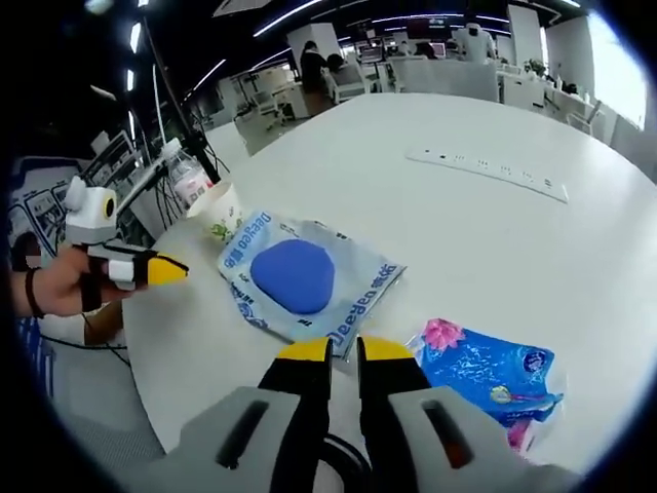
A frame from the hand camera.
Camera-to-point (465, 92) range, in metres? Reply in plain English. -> Roughly 0.652 m.
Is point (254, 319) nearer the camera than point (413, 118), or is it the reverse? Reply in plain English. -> point (254, 319)
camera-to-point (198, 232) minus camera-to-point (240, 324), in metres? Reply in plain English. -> Around 0.157 m deeper.
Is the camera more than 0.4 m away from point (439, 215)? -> No
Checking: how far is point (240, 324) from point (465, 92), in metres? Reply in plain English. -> My estimate is 1.077 m.
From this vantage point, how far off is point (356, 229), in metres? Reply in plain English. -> Its depth is about 0.255 m.
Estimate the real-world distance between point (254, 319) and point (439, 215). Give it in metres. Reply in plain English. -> They're about 0.236 m apart.
